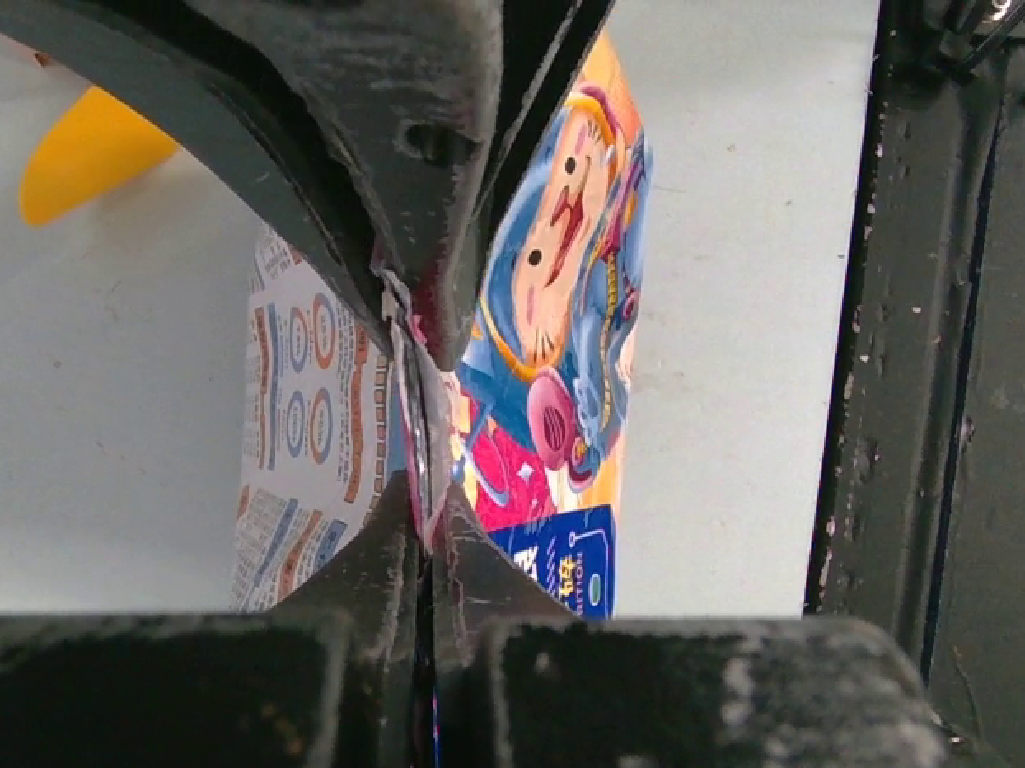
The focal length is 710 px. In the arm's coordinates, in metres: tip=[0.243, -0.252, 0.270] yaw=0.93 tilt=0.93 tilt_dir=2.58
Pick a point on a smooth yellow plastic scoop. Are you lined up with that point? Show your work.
Smooth yellow plastic scoop: pixel (106, 144)
Where the gripper would land if lowered vertically: (480, 448)
Gap right in the image ≈ -0.202 m
Gap up in the image ≈ 0.167 m
Image right, in the arm's axes = (cos(yaw), sin(yaw)) = (cos(0.93), sin(0.93)) = (0.598, 0.802)
Image up, in the arm's axes = (-sin(yaw), cos(yaw)) = (-0.802, 0.598)
Move = gap right · image right + gap up · image up = -0.202 · (0.598, 0.802) + 0.167 · (-0.802, 0.598) = (-0.255, -0.062) m
New position = tip + move = (0.243, -0.252) + (-0.255, -0.062) = (-0.012, -0.314) m
Length of the move = √((-0.255)² + (-0.062)²) = 0.262 m
Lined up (within 0.02 m)? 0.262 ≥ 0.02, so no
